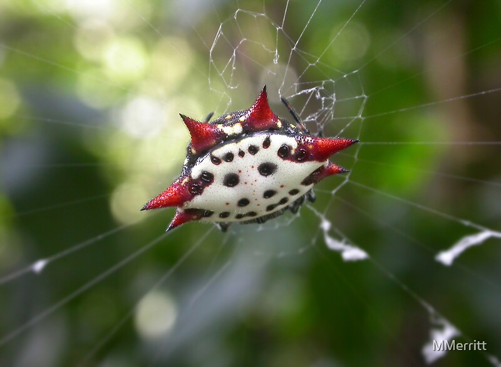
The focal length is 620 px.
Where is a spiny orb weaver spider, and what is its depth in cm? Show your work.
Position in the image: (248, 168)
Edge pixels: (141, 209), (356, 140)
Apparent size = √((356 - 141)² + (209 - 140)²) = 226 px
Physical size ≈ 1.2 cm
Distance = focal length × physical size / apparent size = 620 × 1.2 / 226 = 3.3 cm
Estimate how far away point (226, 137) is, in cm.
3.2
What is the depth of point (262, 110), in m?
0.032
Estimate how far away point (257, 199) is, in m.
0.032
